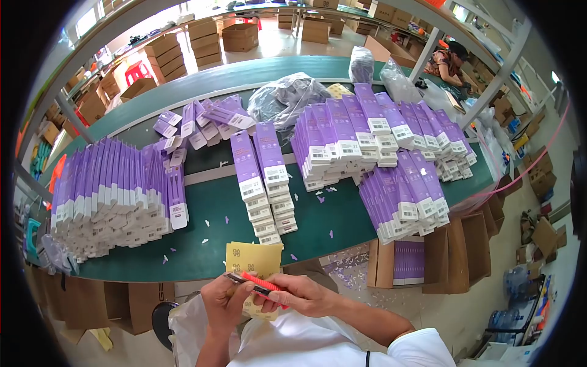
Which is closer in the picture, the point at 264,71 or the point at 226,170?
the point at 226,170

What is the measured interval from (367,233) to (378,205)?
9.3 cm

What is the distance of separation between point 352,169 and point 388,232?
8.22 inches

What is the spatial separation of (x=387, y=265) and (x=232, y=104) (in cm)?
107.2

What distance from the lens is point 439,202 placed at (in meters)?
0.403

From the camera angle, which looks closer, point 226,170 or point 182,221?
point 182,221

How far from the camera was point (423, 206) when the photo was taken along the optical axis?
1.288 ft

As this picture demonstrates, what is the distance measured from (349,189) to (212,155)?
0.467m

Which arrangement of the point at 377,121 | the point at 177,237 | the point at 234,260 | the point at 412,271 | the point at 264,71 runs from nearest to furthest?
the point at 234,260 < the point at 377,121 < the point at 177,237 < the point at 264,71 < the point at 412,271

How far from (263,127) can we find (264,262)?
1.147 feet

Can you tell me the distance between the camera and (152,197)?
395 millimetres

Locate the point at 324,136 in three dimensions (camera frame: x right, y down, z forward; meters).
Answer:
(0.062, -0.147, 0.475)

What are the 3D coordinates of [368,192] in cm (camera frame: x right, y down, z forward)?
(19.9, 0.0, 52.2)

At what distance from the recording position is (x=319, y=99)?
2.131ft

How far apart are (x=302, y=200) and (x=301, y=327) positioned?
351mm

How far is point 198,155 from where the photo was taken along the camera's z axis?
0.566 meters

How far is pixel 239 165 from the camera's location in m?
0.433

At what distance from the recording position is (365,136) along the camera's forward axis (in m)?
0.439

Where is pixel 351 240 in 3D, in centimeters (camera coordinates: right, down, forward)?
(14.6, 13.6, 50.7)

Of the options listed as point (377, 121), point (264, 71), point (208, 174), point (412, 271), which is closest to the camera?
point (377, 121)

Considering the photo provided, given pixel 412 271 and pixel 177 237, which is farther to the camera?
pixel 412 271

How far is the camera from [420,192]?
0.405 m

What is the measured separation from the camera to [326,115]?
0.498 m
